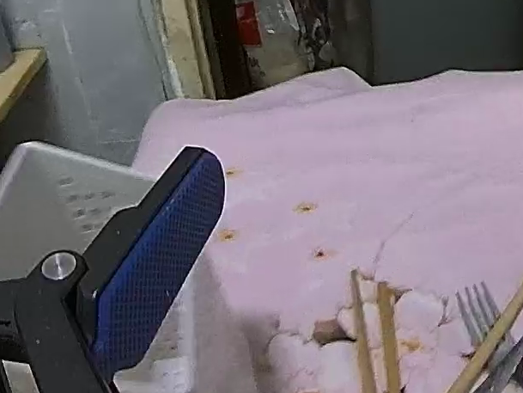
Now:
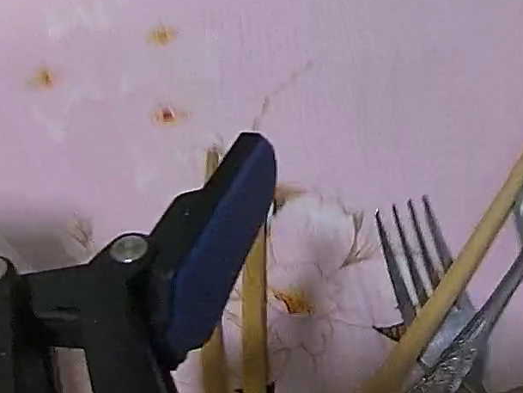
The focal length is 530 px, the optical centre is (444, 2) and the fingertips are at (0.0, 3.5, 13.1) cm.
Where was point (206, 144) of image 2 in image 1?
[349, 268]
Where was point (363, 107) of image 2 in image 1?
[442, 240]
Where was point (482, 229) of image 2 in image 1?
[516, 298]
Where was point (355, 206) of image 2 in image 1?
[443, 294]
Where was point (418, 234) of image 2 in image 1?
[480, 304]
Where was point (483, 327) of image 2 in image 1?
[521, 350]
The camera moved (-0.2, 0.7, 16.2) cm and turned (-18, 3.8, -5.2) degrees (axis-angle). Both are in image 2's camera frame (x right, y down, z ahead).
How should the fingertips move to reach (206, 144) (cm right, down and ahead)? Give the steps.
Same point in image 1: (349, 268)
Lens distortion: large, but it mostly cancels out here
With the camera's turn undone = (349, 268) rotated by (18, -3.8, 5.2) degrees = (308, 75)
Parallax in x = 308 - 206 = 102 px
Pixels from centre = 308 - 444 = -136 px
Depth = (focal length * move right - pixels from centre * move ahead) / parallax = (530 * (-0.2) - (-136) * 16.2) / 102 = (-106 - (-2203.2)) / 102 = 2097.2 / 102 = 20.6 cm
Right of the camera: about -10.2 cm
Down from the camera: about 6.1 cm
From the fingertips = (right, down, depth) - fingertips = (-10.2, 6.1, 20.6) - (0.0, 3.5, 13.1) = (-10.2, 2.6, 7.5) cm
Between the fingers? no
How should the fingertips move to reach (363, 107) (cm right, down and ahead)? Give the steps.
Same point in image 1: (442, 240)
Lens distortion: too large to triangulate
Depth by eye: about 22.4 cm
Right of the camera = (x - centre x) * depth / focal length = (363 - 444) * 22.4 / 530 = -3.4 cm
Down from the camera = (y - centre y) * depth / focal length = (107 - 2) * 22.4 / 530 = 4.4 cm
From the fingertips = (right, down, depth) - fingertips = (-3.4, 4.4, 22.4) - (0.0, 3.5, 13.1) = (-3.4, 0.9, 9.3) cm
Between the fingers? no
